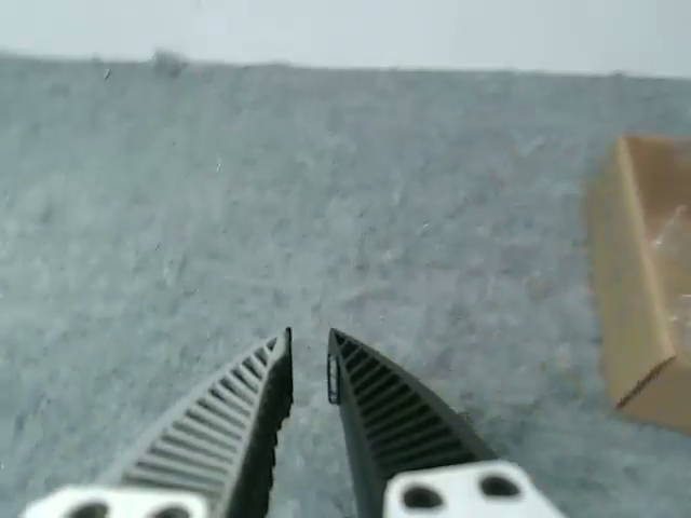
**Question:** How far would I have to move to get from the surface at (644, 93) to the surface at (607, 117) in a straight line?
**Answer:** 42 mm

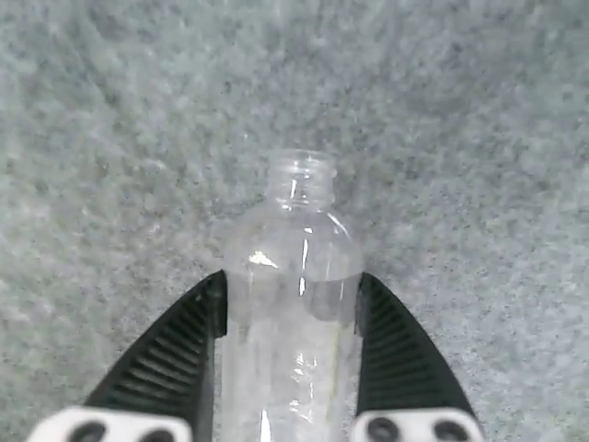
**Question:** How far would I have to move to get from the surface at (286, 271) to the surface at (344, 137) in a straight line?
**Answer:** 47 mm

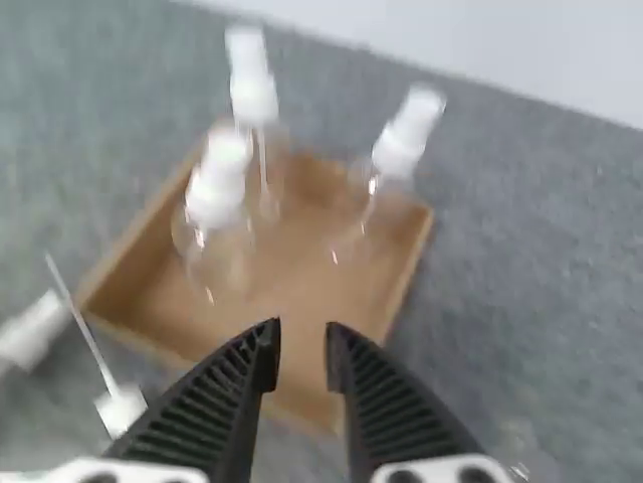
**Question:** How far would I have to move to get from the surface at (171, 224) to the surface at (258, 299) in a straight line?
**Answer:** 89 mm

